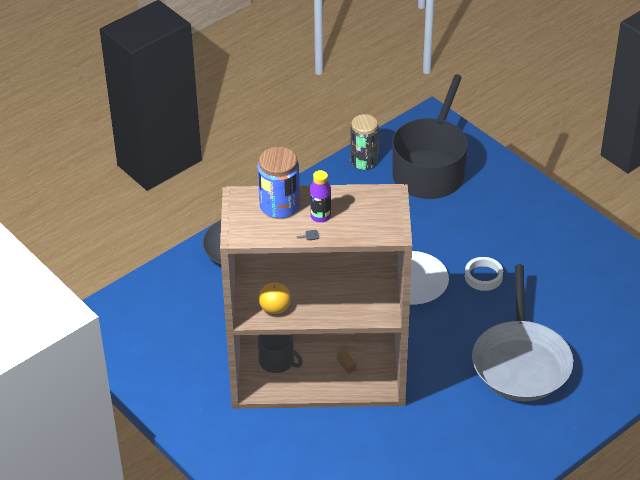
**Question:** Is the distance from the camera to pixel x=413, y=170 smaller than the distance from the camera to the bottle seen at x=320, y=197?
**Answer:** No.

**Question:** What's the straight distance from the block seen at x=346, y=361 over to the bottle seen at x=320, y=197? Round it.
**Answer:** 0.6 m.

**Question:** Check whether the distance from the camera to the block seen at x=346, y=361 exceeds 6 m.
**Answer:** No.

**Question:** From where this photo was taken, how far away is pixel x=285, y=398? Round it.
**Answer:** 3.8 m.

